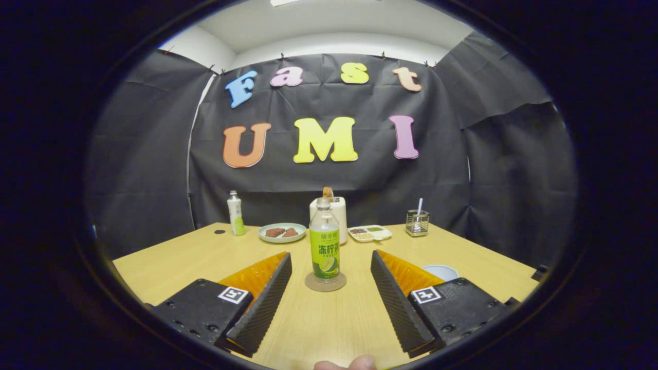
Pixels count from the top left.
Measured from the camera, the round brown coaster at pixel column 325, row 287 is 284 mm away.
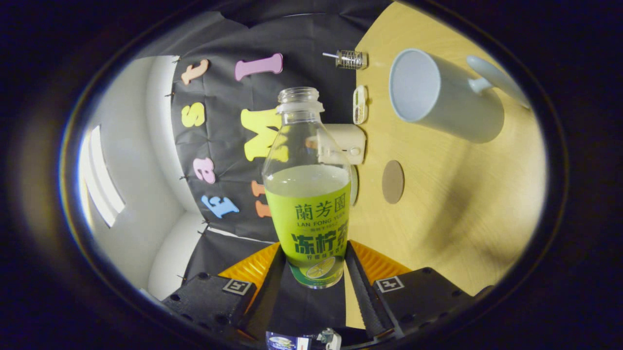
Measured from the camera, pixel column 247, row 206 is 1080 mm away.
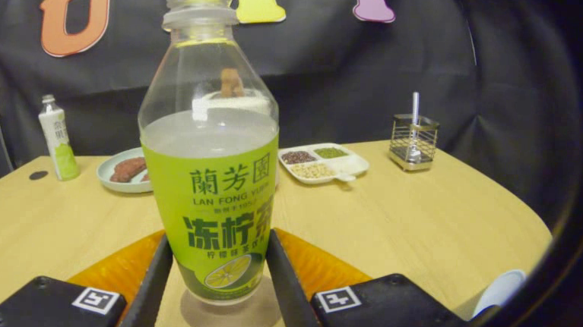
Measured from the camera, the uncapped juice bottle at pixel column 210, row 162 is 79 mm away.
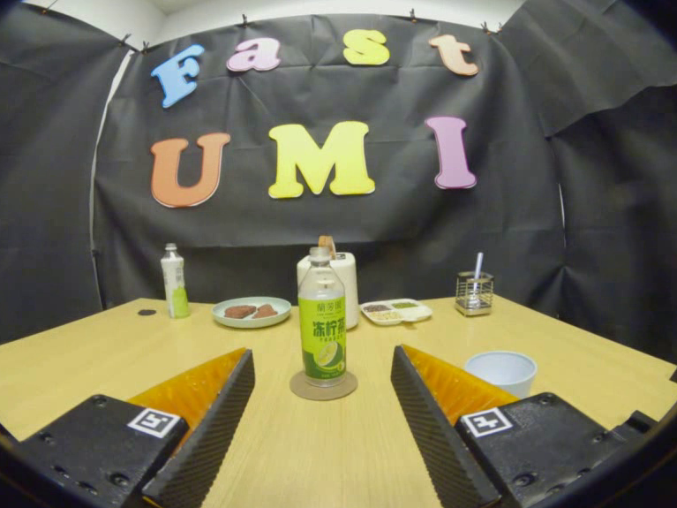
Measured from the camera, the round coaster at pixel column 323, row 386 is 340 mm away.
